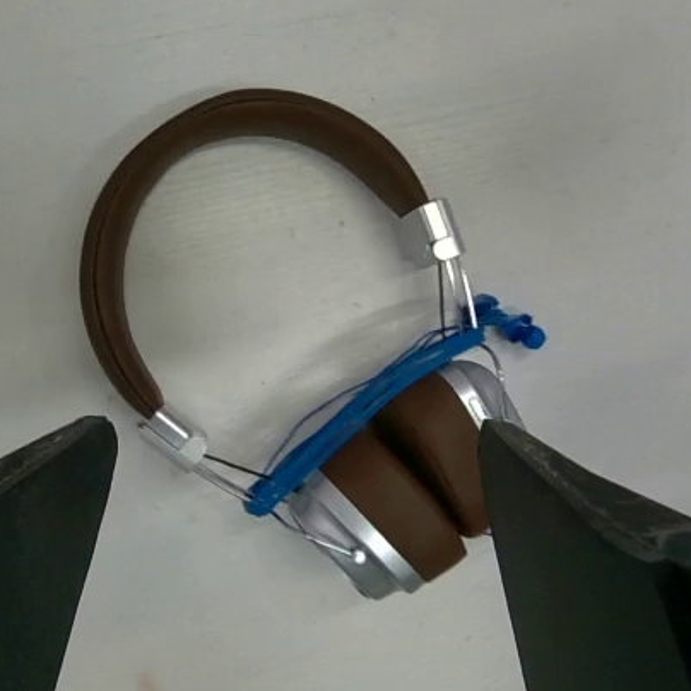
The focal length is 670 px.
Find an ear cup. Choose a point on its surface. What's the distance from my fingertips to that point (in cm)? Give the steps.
Where the fingertips would meet: at (293, 432), depth ≈ 14.9 cm
Ear cup: at (366, 471), depth ≈ 26.0 cm
Ahead = object depth - fingertip depth = 26.0 - 14.9 = 11.1 cm
Right of the fingertips ≈ 2.5 cm
Down from the fingertips ≈ 2.7 cm
Total distance = sqrt(ahead^2 + right^2 + down^2) = sqrt(11.1^2 + 2.5^2 + 2.7^2) = 11.7 cm
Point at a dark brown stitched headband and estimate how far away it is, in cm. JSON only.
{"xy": [255, 112], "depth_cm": 27.2}
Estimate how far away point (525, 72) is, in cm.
32.1
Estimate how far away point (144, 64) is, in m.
0.288
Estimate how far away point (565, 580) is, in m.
0.097
